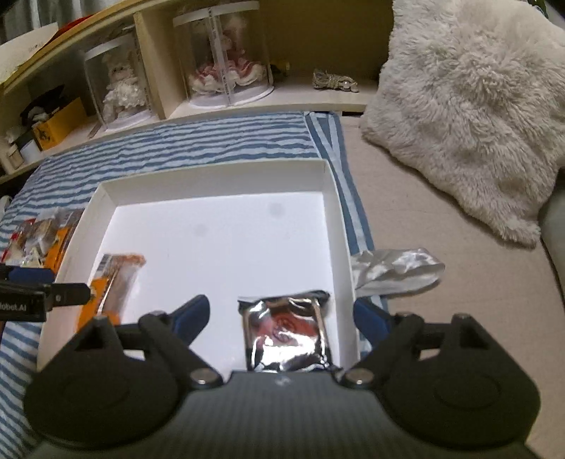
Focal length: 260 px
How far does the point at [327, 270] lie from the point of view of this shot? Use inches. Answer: Roughly 10.7 in.
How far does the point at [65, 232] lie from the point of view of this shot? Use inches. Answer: Roughly 11.4 in.
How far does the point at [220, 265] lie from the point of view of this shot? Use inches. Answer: Roughly 11.0 in.
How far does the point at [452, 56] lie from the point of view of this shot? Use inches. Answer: Roughly 8.6 in.
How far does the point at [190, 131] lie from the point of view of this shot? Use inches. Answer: Roughly 17.7 in.
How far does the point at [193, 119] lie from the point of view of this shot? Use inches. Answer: Roughly 18.7 in.
